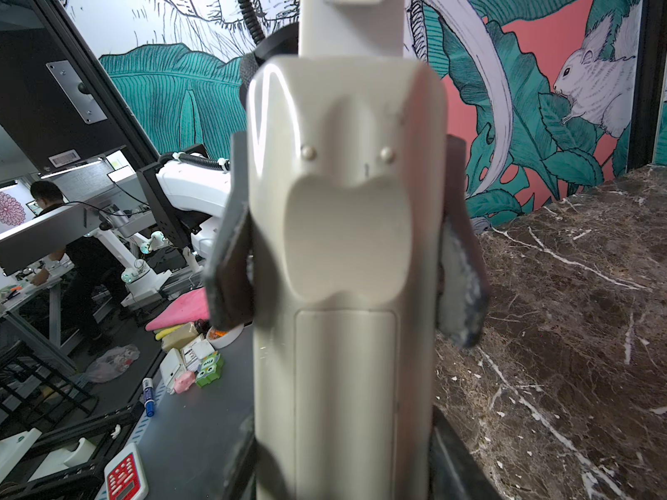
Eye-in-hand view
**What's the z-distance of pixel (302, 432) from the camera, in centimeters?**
Approximately 6.8 cm.

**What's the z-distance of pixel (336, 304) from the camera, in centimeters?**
Approximately 6.6 cm.

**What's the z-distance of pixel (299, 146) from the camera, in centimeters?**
Approximately 6.6 cm.

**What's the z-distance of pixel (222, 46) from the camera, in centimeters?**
Approximately 53.7 cm.

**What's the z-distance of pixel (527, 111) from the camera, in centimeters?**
Approximately 60.5 cm.

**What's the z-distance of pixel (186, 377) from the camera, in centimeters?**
Approximately 61.0 cm.

